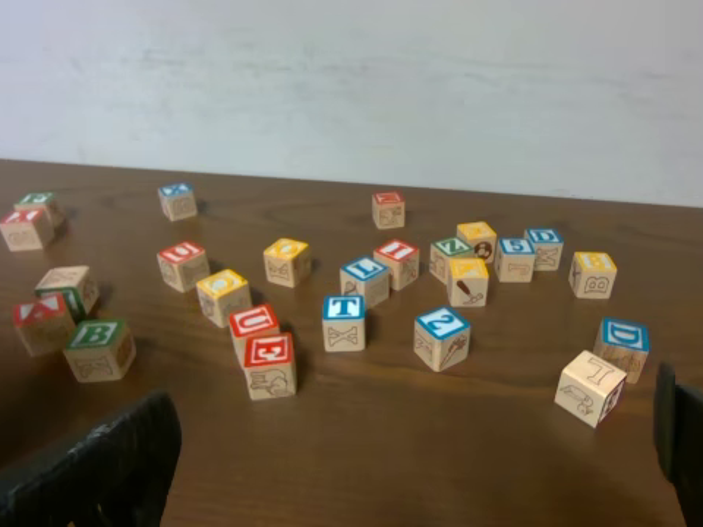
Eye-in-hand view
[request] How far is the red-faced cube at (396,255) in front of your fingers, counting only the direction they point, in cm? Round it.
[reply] 31 cm along the approach axis.
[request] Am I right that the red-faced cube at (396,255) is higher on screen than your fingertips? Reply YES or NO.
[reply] YES.
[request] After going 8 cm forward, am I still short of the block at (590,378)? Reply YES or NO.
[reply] YES
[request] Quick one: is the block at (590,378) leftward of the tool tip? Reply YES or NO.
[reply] NO
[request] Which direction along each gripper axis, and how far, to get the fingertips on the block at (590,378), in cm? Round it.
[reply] Measured from the fingertips in the tool frame, the block at (590,378) lies 11 cm to the right, 12 cm down and 17 cm forward.
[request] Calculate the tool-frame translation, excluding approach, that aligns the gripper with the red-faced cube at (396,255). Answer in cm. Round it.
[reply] The gripper should go 2 cm to the left and 10 cm down.
